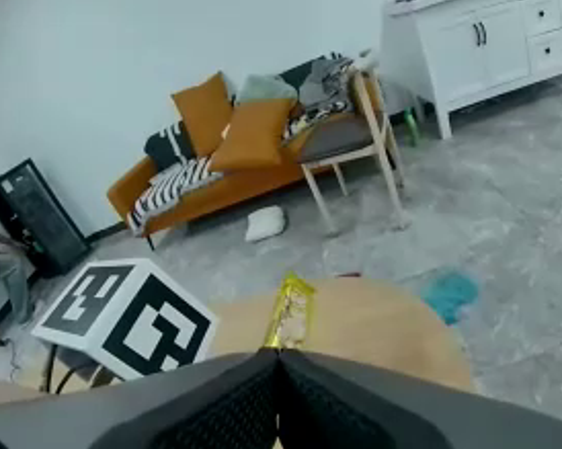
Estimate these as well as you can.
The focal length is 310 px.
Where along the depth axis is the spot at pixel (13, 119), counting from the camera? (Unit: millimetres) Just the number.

2174

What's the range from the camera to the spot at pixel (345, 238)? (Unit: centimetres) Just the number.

135.7

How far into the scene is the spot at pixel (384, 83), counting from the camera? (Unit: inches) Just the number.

75.5

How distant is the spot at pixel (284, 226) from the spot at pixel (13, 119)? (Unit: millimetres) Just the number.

2664

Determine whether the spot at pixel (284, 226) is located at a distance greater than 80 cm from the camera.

yes

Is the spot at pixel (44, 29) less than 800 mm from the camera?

no

